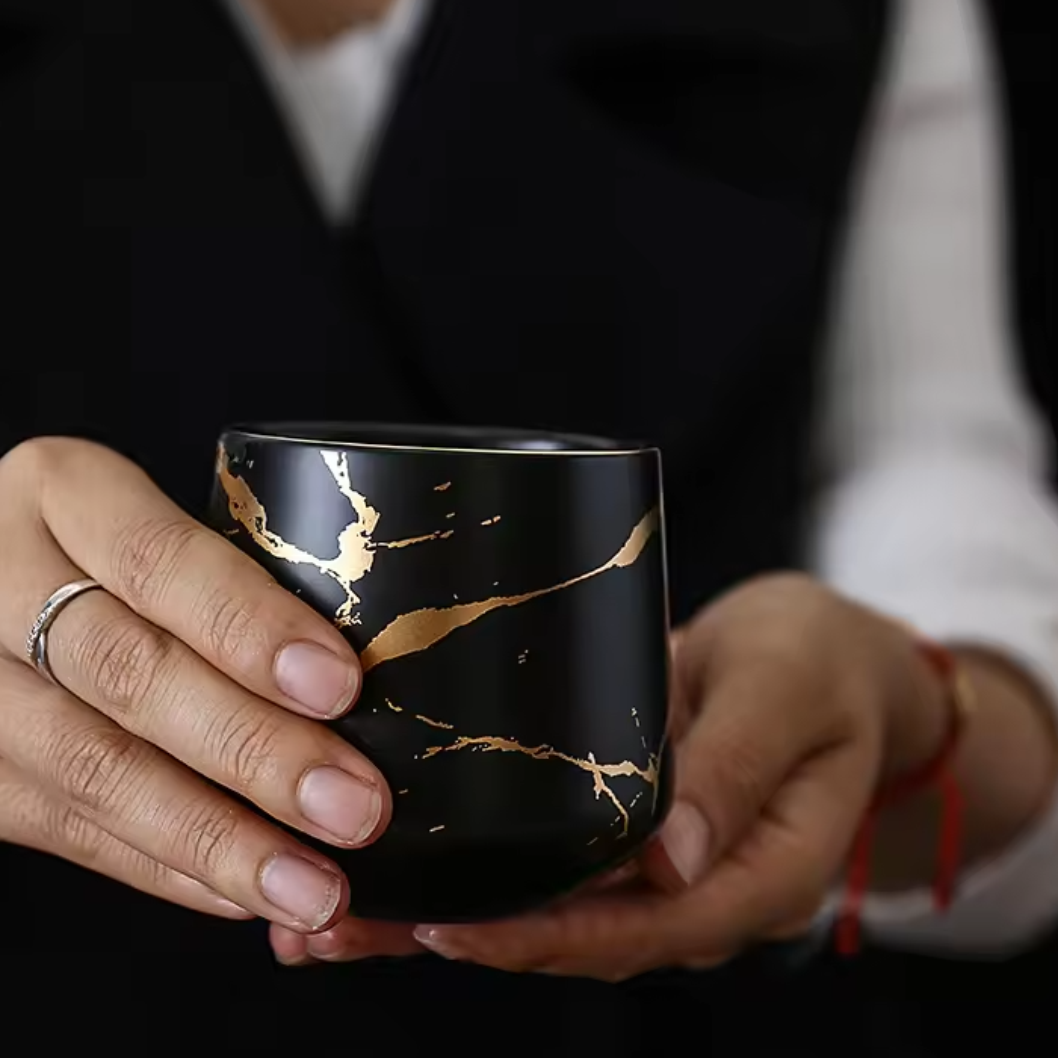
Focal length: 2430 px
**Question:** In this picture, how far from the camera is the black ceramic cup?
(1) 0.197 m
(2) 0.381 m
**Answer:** 2

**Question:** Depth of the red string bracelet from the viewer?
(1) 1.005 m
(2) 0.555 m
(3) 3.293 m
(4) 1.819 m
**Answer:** 2

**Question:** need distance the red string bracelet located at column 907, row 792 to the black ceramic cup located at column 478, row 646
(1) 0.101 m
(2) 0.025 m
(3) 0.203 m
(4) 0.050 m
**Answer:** 3

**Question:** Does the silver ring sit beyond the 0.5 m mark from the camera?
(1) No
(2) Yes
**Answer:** 1

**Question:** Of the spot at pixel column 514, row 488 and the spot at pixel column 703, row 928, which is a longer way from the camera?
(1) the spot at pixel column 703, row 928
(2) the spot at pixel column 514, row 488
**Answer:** 1

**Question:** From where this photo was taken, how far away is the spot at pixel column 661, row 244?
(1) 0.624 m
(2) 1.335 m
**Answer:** 1

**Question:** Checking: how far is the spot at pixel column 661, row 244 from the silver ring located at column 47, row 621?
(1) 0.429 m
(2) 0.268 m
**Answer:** 2

